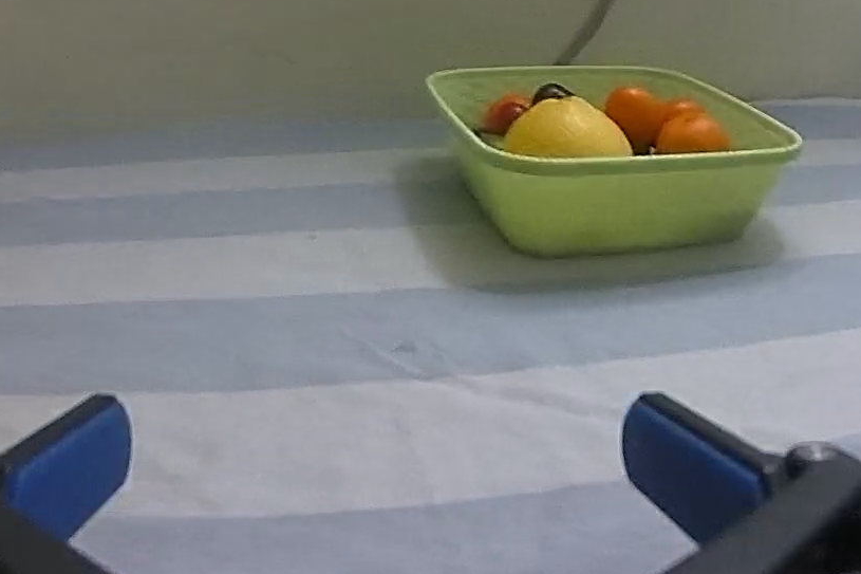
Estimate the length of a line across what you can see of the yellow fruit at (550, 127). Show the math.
Actual size ≈ 5.4 cm
Endpoints: (509, 128), (617, 126)
Apparent size = √((617 - 509)² + (128 - 126)²) = 108 px
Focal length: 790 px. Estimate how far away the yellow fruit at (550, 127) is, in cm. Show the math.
Distance = focal length × actual size / apparent size = 790 × 5.4 / 108 = 39.5 cm
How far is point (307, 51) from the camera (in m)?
0.55
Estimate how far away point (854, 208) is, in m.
0.42
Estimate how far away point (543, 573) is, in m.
0.21
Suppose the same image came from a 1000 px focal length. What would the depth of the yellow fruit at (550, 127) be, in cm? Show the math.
Distance = focal length × actual size / apparent size = 1000 × 5.4 / 108 = 50.0 cm
